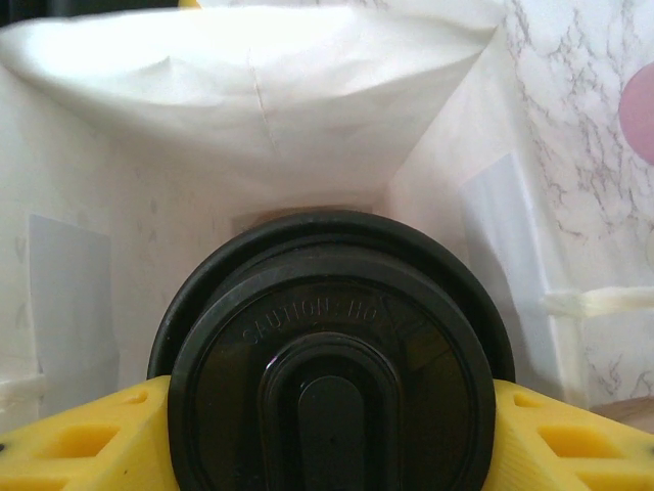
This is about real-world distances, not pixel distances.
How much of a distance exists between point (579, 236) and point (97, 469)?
1.275 feet

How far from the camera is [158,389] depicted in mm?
85

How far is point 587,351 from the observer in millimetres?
341

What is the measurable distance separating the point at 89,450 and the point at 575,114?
16.62 inches

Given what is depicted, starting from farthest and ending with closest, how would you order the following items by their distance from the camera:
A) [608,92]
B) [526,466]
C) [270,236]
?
1. [608,92]
2. [270,236]
3. [526,466]

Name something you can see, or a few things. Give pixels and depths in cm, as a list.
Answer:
- takeout coffee (327, 338): 7.8 cm

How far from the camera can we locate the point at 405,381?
8.0 centimetres

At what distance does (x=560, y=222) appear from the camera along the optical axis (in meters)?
0.352

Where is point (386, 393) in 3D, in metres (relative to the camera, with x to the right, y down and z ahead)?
(0.011, 0.028, 0.077)

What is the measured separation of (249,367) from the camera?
8.0 cm

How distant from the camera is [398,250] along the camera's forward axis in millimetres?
94

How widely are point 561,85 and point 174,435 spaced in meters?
0.415

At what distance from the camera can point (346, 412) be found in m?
0.077

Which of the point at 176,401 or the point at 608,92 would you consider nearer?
the point at 176,401

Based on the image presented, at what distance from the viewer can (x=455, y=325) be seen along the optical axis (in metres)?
0.079

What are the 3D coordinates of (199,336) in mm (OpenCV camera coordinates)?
(-25, 17, 79)
